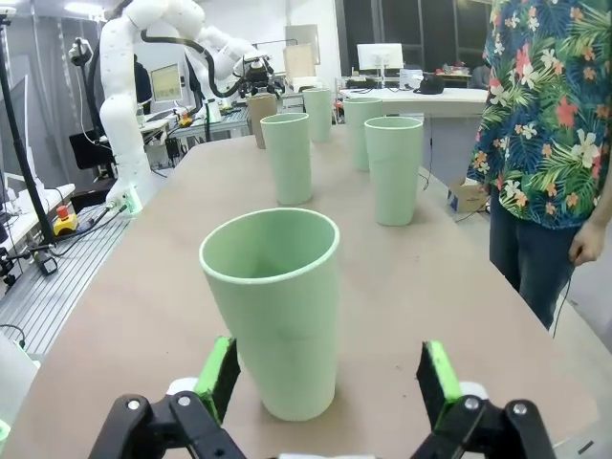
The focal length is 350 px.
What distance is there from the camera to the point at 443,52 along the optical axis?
5.015 meters

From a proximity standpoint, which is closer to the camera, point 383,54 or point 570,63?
point 570,63

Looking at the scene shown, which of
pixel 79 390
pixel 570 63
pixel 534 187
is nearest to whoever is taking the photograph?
pixel 79 390

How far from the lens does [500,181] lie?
27.38 inches

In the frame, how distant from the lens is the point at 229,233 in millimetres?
238

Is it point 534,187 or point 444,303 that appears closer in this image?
point 444,303

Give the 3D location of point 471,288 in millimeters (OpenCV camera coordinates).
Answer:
(204, 57, 389)

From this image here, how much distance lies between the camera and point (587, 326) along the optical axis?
1323 millimetres

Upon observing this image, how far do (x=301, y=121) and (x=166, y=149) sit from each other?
2.363 meters

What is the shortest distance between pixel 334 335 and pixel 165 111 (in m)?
3.599

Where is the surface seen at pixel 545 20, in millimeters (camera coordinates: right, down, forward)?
(457, -425, 440)

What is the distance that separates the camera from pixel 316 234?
0.794 feet

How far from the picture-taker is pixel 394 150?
0.464 metres

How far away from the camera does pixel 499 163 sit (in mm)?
706

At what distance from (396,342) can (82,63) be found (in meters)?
2.822

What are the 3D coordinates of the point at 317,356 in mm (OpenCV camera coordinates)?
(8, 78, 225)

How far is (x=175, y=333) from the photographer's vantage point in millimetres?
377

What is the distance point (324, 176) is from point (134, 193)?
662 mm

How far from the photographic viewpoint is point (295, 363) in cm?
21.9

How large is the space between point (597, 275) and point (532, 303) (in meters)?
1.548

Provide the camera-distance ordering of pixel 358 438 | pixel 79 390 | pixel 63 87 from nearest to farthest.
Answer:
pixel 358 438, pixel 79 390, pixel 63 87

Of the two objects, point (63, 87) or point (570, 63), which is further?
point (63, 87)

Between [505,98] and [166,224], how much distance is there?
768mm
